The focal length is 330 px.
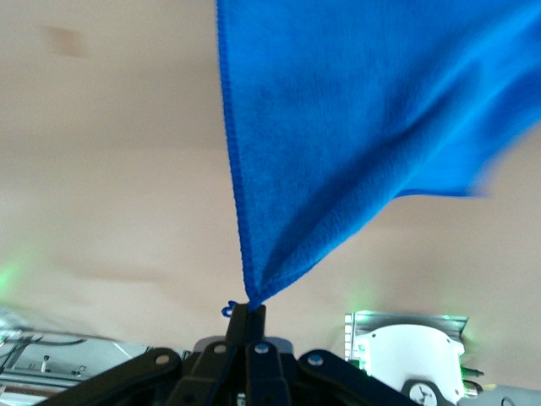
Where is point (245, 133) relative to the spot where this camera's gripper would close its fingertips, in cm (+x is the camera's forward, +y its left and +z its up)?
(6.7, 0.8, 11.0)

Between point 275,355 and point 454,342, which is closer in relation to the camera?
point 275,355

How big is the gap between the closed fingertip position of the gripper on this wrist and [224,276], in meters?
0.397

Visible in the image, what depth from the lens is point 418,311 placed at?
542mm

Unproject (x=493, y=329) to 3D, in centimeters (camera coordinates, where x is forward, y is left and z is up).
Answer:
(54.6, -37.2, -21.1)

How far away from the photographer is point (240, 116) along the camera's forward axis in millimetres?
239

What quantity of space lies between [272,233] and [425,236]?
0.298 meters

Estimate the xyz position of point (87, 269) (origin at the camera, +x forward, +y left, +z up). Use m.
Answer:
(0.604, 0.344, -0.121)

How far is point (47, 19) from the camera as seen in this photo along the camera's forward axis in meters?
0.288

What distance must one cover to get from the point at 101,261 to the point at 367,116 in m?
0.524

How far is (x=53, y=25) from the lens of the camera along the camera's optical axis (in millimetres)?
291

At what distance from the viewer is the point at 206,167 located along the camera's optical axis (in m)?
0.384

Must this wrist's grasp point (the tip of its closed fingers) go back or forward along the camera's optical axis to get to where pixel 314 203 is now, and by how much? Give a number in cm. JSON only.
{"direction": "forward", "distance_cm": 4.0}

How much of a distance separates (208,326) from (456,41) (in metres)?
0.668

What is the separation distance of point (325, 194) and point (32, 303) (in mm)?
846

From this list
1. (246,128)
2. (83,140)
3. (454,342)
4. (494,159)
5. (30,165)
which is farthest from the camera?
(454,342)

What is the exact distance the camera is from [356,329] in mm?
603

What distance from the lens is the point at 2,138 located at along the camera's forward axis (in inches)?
15.71

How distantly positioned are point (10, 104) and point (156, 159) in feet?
0.547

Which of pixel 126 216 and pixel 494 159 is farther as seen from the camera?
pixel 126 216

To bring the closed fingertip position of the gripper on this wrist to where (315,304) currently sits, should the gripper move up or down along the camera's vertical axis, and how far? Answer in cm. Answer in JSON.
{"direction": "down", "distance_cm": 11.7}

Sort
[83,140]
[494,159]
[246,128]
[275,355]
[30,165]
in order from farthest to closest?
[30,165] → [83,140] → [494,159] → [246,128] → [275,355]

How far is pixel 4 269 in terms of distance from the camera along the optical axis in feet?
2.145

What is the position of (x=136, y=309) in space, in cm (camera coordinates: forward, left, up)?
(69.7, 29.2, -22.5)

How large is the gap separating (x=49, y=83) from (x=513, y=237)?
0.549m

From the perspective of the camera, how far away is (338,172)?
22.5cm

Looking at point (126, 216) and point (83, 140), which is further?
point (126, 216)
